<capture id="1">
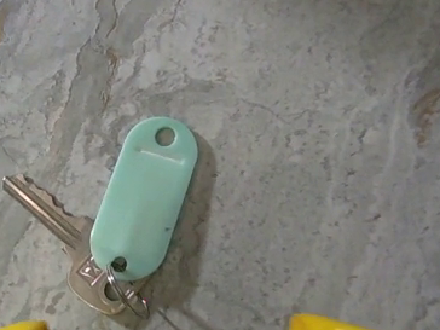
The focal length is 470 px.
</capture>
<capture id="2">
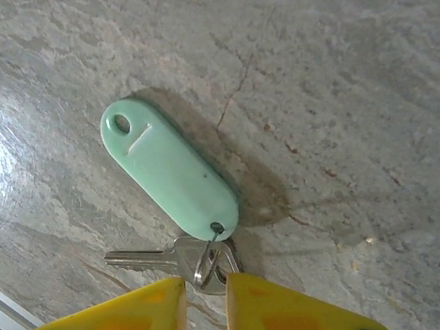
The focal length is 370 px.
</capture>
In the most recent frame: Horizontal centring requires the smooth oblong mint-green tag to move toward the right.
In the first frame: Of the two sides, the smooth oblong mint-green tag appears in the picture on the left.
